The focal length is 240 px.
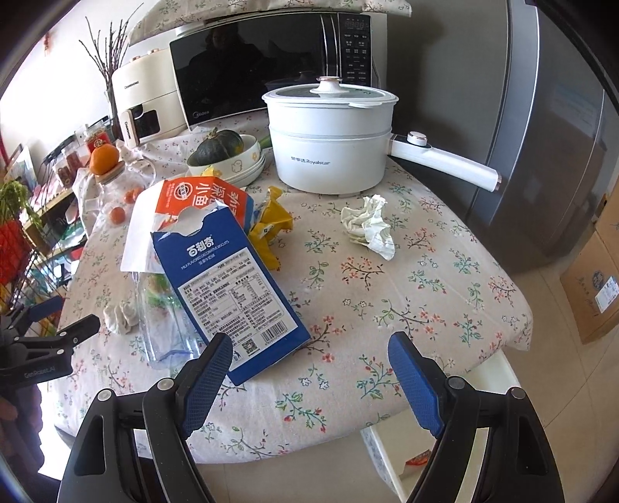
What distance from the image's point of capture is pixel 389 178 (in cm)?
44.7

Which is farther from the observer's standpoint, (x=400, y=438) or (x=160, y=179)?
(x=160, y=179)

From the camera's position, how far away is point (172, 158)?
51.0cm

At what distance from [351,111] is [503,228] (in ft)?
1.356

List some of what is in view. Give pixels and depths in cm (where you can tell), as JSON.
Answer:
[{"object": "yellow wrapper", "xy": [270, 224], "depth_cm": 28.1}, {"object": "white bin", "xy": [391, 453], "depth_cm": 20.0}, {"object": "white electric pot", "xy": [329, 139], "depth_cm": 31.0}, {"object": "microwave", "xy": [270, 65]}, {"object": "fridge", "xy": [542, 135]}, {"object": "blue box", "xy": [231, 282], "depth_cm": 21.5}]

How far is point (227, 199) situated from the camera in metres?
0.269

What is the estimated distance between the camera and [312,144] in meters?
0.321

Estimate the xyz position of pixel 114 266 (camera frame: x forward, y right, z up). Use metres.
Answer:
(0.334, -0.367, 0.011)

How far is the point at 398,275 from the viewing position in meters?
0.292

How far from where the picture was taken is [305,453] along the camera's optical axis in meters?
0.229

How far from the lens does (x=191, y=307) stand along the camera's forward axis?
0.199m

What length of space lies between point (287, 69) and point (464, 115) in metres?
0.404

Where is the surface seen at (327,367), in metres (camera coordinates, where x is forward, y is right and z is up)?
(0.225, 0.016, -0.095)

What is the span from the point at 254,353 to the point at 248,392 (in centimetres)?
4.6

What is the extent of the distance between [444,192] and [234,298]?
57.4cm

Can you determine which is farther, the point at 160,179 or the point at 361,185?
the point at 160,179

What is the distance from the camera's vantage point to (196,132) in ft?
1.597

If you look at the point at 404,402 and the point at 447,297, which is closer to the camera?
the point at 404,402
